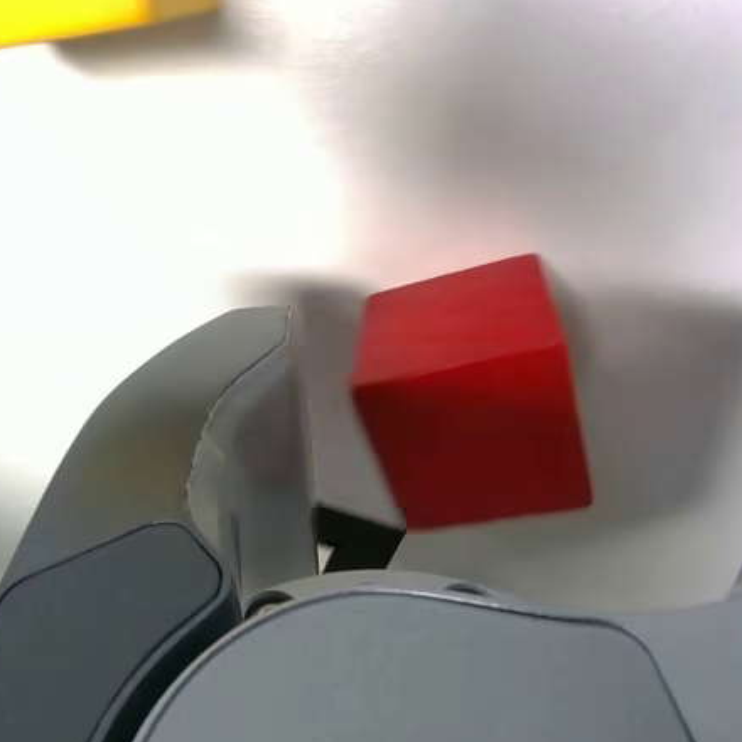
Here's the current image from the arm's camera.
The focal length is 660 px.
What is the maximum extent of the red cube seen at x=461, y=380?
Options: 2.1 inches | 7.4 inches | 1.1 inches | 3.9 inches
2.1 inches
